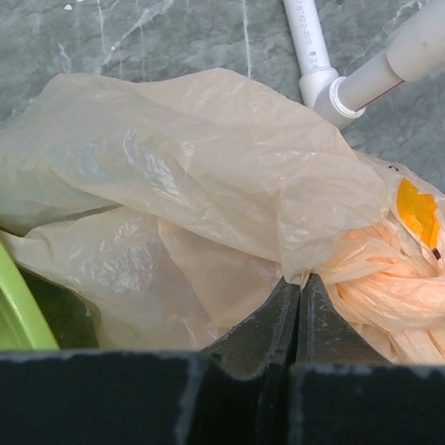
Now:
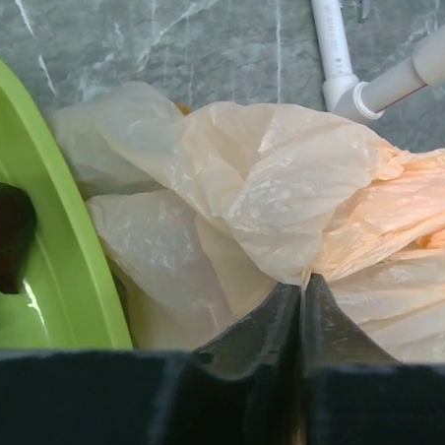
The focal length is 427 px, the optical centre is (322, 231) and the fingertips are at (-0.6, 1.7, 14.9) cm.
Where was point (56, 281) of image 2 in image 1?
[14, 332]
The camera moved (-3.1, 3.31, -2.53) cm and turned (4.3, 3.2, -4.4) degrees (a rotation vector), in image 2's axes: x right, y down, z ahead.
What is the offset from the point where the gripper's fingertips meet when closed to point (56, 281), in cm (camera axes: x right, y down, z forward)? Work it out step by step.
Match in image 1: (14, 332)
Lens distortion: small
Corrected for the turn = (14, 332) rotated by (-4.3, -3.2, 4.4) degrees = (-39, 345)
Shift in x = -39 - 56 = -95 px
Pixels from centre = -39 - 322 = -361 px
Depth = (focal length * move right - pixels from centre * move ahead) / shift = (427 * (-3.1) - (-361) * (-2.53)) / (-95) = (-1323.7 - 913.33) / (-95) = -2237.03 / (-95) = 23.5 cm
Right of the camera ~ -14.8 cm
Down from the camera ~ 2.8 cm
From the fingertips = (right, down, depth) - fingertips = (-14.8, 2.8, 23.5) - (-0.6, 1.7, 14.9) = (-14.2, 1.1, 8.6) cm
Between the fingers? no
